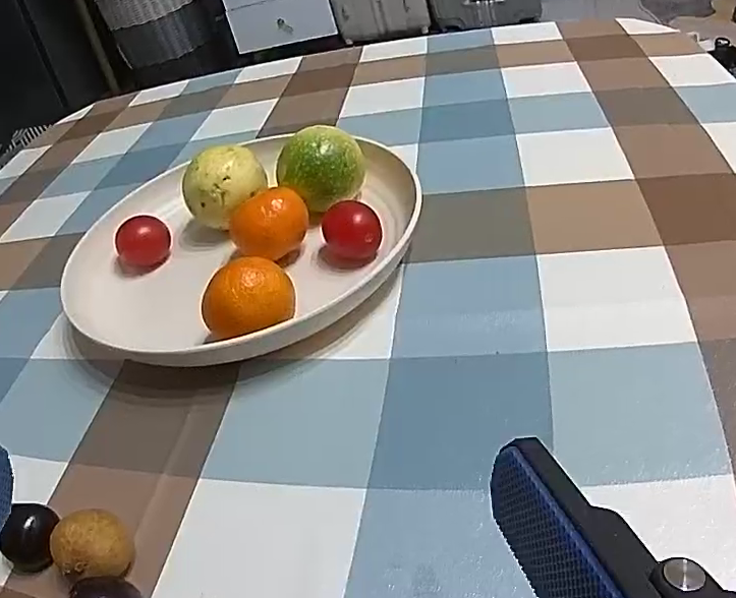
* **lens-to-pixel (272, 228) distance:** 30.7 cm
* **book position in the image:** not in frame
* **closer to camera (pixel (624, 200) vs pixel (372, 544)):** pixel (372, 544)
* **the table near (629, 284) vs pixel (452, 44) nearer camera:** the table near (629, 284)
